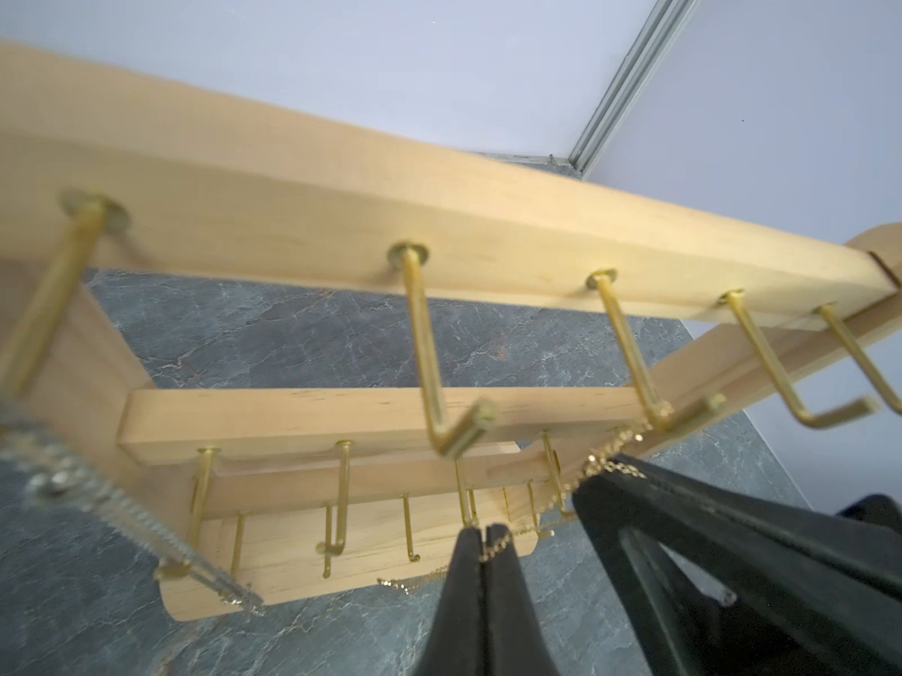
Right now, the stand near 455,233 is 7.3 centimetres from the gripper tips.
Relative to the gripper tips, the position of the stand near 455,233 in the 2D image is higher.
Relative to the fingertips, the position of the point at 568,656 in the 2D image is lower.
